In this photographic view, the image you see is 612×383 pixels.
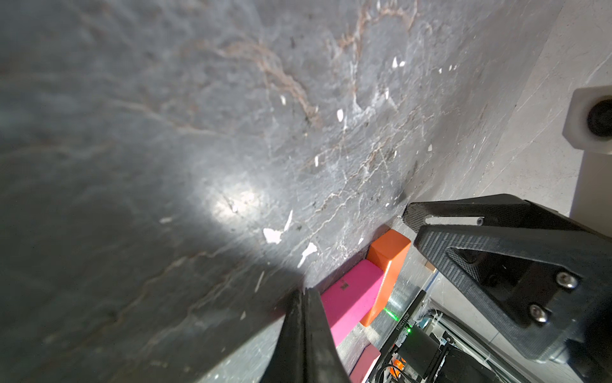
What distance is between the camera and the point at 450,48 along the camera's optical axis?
0.098m

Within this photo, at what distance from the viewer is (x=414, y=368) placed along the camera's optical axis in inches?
15.14

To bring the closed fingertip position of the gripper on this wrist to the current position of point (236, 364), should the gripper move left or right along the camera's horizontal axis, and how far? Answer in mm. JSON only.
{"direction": "left", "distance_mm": 25}

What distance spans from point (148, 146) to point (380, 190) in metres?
0.093

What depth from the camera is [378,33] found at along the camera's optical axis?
6.1 cm

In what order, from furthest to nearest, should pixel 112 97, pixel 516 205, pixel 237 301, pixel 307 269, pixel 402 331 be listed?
1. pixel 402 331
2. pixel 516 205
3. pixel 307 269
4. pixel 237 301
5. pixel 112 97

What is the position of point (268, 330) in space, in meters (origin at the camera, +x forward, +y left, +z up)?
(0.083, 0.014, -0.053)

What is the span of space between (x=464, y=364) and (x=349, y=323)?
410 mm

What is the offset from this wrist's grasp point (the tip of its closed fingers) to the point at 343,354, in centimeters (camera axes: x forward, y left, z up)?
(9.3, -3.4, -9.0)

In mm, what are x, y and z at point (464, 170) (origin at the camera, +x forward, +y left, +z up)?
(261, -195, 15)

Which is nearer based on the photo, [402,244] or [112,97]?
[112,97]

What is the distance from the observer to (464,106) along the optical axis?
0.498 ft

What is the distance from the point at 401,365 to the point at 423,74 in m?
0.539

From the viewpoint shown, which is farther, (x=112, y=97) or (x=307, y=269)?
(x=307, y=269)

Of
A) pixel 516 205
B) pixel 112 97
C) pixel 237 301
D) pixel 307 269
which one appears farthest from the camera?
pixel 516 205

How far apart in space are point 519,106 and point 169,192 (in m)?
0.596

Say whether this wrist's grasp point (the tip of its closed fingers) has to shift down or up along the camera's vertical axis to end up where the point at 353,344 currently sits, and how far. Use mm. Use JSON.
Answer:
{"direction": "down", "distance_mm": 94}

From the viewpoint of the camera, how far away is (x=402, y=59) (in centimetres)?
7.5

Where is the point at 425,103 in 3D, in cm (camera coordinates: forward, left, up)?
(10.2, -5.7, 3.5)

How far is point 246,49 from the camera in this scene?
4.0 cm

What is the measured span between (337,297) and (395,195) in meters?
0.060

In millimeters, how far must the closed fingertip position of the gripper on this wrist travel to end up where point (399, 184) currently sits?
76

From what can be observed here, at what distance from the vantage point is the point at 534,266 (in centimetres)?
11.1

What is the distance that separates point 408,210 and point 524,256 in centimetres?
6.0

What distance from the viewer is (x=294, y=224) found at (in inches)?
2.67

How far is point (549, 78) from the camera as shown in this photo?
37.8 centimetres

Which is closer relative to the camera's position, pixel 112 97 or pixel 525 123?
pixel 112 97
